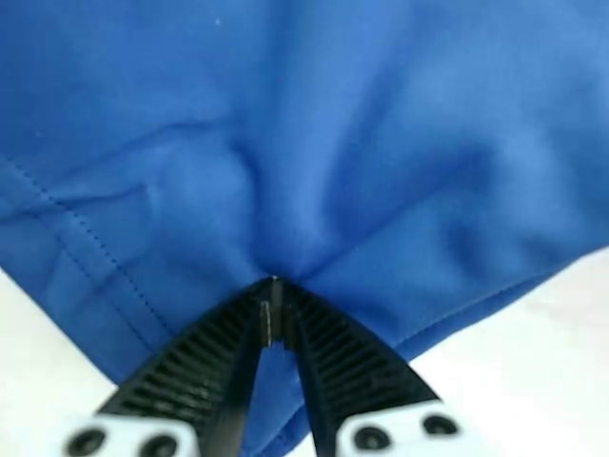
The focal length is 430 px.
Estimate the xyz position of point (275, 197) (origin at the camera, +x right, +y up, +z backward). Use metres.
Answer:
(-0.008, 0.008, -0.117)

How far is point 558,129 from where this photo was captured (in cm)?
11.7

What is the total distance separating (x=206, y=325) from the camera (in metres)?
0.103

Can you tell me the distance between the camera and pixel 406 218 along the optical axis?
12.2 cm

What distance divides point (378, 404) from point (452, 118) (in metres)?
0.075

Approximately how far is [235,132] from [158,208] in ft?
0.097

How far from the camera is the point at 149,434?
0.236ft

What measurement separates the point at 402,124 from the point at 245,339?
68 mm

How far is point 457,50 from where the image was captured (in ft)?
0.365

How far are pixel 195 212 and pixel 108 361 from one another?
0.178ft

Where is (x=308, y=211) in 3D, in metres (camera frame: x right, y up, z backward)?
(0.001, 0.005, -0.118)

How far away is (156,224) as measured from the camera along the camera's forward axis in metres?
0.119

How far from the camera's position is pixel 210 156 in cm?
11.7

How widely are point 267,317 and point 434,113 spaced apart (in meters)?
0.070

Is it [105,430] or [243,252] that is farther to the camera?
[243,252]

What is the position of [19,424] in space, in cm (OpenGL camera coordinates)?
(-9.7, -6.7, -14.6)

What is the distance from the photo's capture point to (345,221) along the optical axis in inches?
4.78

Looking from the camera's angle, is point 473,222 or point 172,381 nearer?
point 172,381

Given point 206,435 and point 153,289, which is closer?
point 206,435

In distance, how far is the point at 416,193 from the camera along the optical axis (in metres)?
0.121
